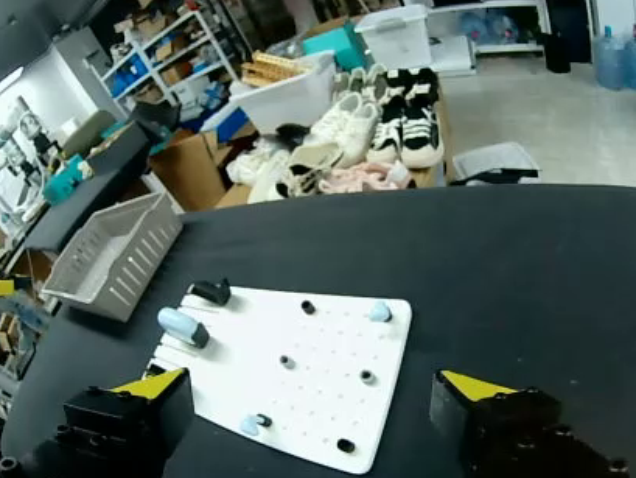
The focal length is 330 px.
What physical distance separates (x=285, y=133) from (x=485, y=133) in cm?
129.8

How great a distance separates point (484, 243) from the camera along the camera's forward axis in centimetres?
30.7

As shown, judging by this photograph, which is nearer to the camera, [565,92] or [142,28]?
[565,92]

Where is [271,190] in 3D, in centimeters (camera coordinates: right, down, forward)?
(-12.9, -13.4, 89.8)

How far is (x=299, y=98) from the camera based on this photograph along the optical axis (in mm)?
1168

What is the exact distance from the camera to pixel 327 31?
1368mm

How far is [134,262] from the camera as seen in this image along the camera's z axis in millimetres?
479

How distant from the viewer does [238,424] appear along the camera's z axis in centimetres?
26.5

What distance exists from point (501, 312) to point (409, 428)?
0.127 metres

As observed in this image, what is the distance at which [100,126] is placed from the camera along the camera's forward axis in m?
2.829

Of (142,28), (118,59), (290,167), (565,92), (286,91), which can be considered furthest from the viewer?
(118,59)

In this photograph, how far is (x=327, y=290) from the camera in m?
0.347

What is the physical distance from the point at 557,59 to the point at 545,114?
2.798 feet

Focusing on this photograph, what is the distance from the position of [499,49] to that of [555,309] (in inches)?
115.65

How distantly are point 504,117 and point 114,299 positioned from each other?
2.153 metres

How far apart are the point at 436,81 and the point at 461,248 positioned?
0.966 metres

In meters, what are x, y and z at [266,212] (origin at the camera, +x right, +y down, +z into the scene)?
(-0.079, -0.041, 0.499)

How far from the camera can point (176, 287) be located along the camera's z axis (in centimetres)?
46.3

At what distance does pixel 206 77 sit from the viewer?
339.1 centimetres

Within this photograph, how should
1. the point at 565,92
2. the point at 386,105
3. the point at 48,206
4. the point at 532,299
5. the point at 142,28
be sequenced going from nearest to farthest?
the point at 532,299, the point at 386,105, the point at 565,92, the point at 48,206, the point at 142,28

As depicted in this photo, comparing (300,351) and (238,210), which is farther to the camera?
(238,210)

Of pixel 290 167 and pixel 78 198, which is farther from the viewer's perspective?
pixel 78 198

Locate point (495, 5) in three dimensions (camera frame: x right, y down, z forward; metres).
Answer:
(1.426, -1.902, 1.860)
